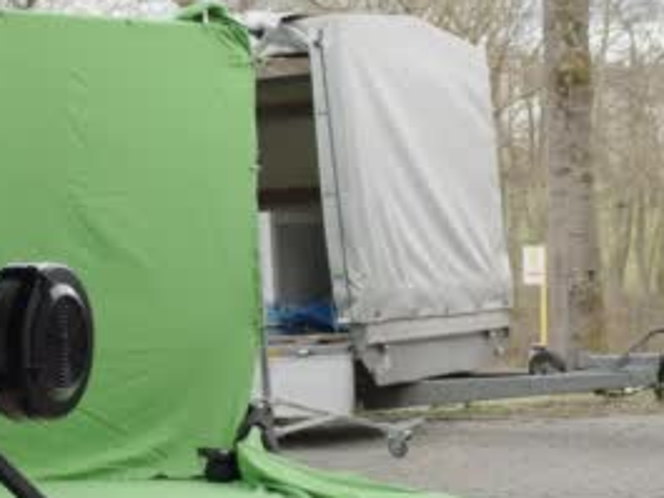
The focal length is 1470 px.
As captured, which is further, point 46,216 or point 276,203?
point 276,203

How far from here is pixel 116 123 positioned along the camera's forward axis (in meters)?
7.19

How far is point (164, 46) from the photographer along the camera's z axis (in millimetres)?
7380

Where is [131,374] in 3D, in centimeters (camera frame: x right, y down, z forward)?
(-97, 61, 708)

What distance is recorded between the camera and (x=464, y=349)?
396 inches

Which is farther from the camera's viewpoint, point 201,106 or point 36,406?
point 201,106

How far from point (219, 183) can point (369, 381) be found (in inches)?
89.4

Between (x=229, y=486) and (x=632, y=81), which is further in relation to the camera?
(x=632, y=81)

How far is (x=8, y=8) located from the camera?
7.01 m

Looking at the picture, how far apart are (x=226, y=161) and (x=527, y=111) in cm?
1940

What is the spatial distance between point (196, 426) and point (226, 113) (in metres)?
1.64

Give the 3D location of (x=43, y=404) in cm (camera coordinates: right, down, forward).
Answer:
(-90, 49, 455)

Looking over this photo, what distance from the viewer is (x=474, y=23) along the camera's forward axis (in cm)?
2434

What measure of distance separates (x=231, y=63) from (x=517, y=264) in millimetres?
22147

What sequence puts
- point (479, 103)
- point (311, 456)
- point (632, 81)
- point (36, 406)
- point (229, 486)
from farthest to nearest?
point (632, 81), point (479, 103), point (311, 456), point (229, 486), point (36, 406)

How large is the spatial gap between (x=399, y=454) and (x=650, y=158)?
21949 mm

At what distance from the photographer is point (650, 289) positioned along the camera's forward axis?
3113 centimetres

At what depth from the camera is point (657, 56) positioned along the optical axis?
27170mm

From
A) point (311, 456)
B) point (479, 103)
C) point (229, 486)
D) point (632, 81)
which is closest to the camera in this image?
point (229, 486)

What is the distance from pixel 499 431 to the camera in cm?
984

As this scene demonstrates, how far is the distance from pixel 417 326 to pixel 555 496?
7.24 feet

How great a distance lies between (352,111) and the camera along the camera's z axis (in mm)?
8918

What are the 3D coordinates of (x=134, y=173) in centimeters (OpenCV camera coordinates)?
(-98, -37, 722)
